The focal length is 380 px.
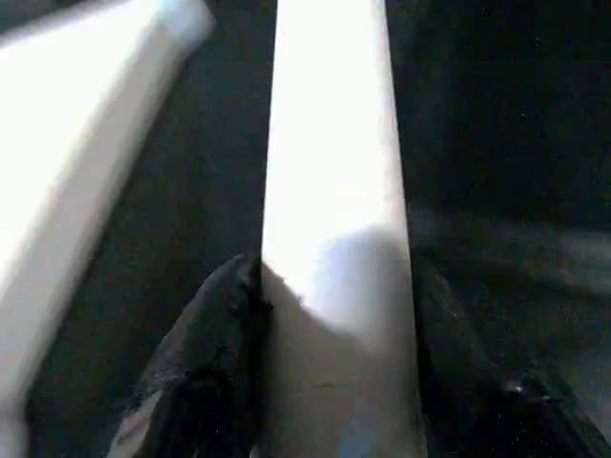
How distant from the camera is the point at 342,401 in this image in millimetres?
75

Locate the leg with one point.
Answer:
(328,239)

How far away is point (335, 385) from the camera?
7.6cm

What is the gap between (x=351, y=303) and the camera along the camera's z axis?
3.24 inches

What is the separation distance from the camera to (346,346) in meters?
0.079
